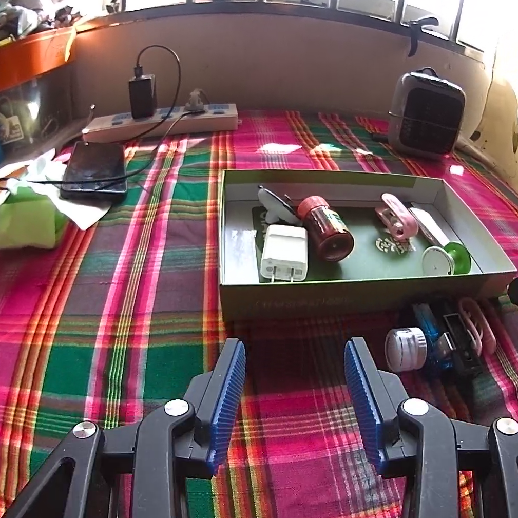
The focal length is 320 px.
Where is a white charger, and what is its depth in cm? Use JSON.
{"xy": [286, 244], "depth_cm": 23.3}
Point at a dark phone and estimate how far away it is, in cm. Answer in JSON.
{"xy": [92, 160], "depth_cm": 31.5}
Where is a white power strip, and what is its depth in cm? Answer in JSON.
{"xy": [220, 116], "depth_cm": 43.7}
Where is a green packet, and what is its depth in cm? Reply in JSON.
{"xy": [26, 221], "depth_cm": 20.4}
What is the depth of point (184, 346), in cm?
18.7
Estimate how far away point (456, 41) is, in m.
0.50
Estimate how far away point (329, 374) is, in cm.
18.5
